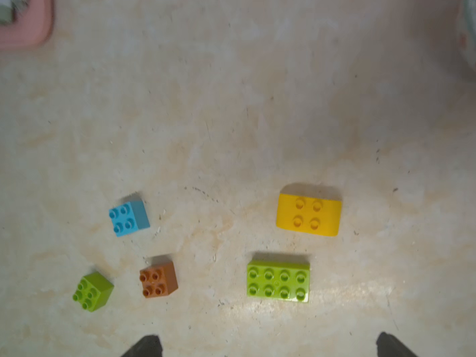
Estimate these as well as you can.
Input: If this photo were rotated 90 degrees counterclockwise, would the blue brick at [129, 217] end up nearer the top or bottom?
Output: bottom
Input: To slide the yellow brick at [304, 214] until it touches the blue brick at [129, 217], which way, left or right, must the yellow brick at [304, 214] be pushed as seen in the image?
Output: left
